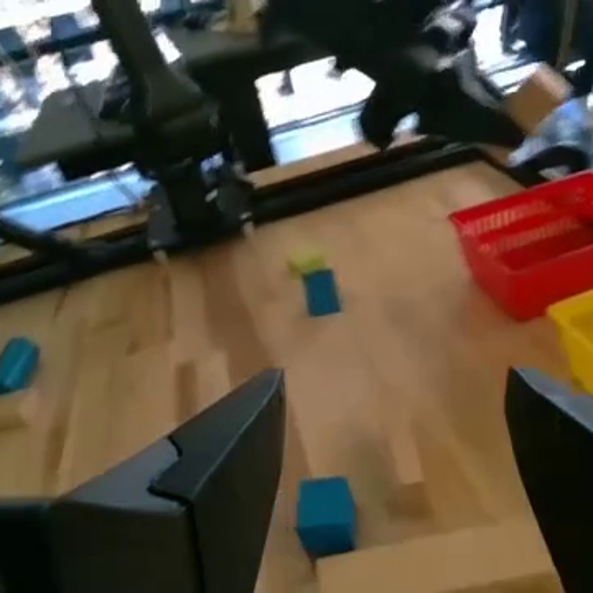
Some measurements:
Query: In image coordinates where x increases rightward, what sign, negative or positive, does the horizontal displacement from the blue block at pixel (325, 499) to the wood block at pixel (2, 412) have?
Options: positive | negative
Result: negative
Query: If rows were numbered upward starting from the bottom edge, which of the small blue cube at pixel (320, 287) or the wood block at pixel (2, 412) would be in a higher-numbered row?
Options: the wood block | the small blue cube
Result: the small blue cube
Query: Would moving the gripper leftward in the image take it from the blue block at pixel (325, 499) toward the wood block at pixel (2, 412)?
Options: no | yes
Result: yes
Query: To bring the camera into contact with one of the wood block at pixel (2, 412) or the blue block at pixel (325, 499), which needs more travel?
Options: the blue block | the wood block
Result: the wood block
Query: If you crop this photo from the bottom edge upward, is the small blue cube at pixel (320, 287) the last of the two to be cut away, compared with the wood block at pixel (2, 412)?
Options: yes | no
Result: yes
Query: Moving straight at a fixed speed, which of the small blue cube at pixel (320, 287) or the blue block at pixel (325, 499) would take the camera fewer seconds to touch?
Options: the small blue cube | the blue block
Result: the blue block
